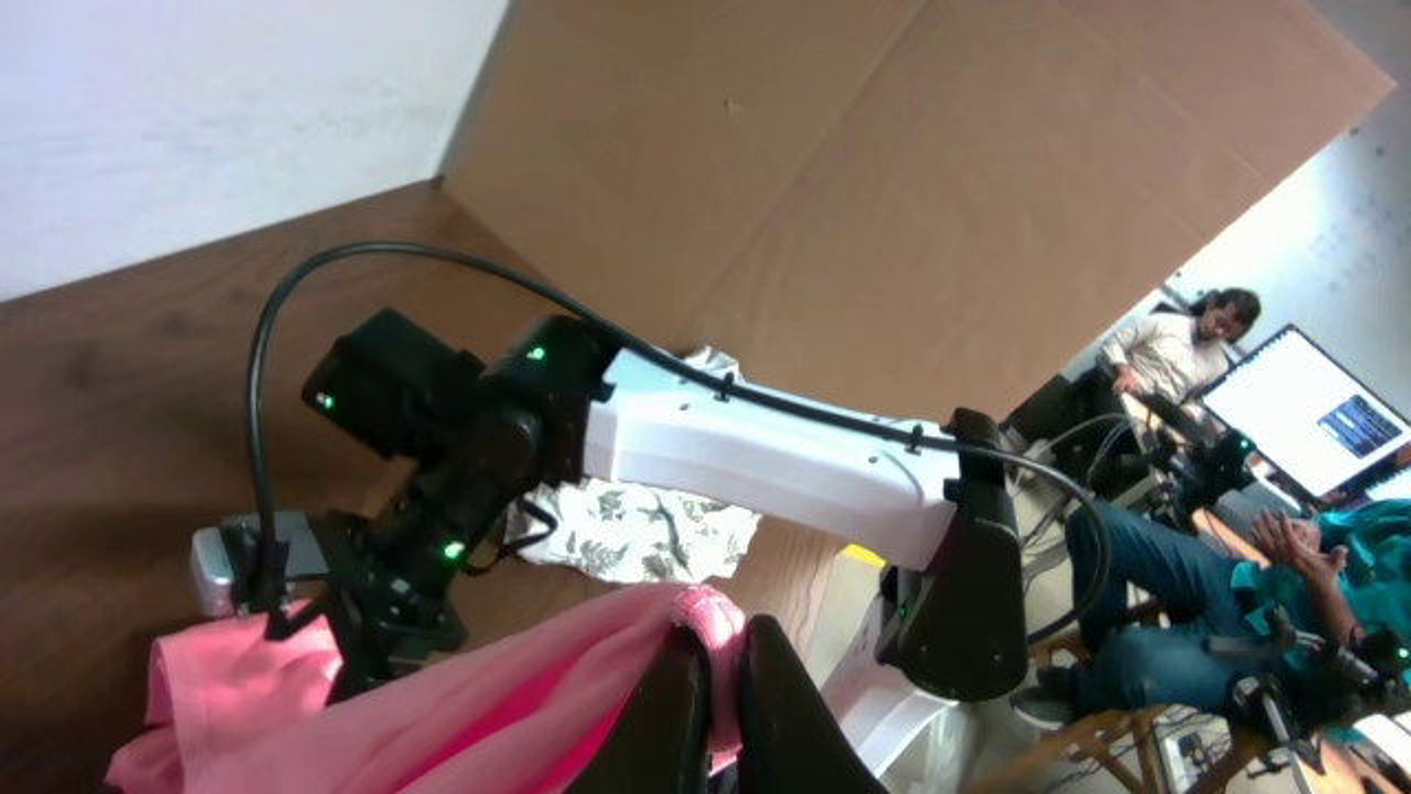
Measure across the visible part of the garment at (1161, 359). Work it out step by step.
True size ≈ 32.4 cm
Edges: (1138, 381), (1196, 327)
Size in the image = √((1196 - 1138)² + (381 - 327)²) = 79 px
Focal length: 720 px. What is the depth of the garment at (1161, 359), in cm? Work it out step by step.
Depth = focal length × true size / size in the image = 720 × 32.4 / 79 = 295.3 cm
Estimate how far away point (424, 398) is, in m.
0.38
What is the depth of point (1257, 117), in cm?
70.6
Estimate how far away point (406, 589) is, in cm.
40.2
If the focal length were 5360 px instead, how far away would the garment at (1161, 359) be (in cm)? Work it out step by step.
Depth = focal length × true size / size in the image = 5360 × 32.4 / 79 = 2198.3 cm
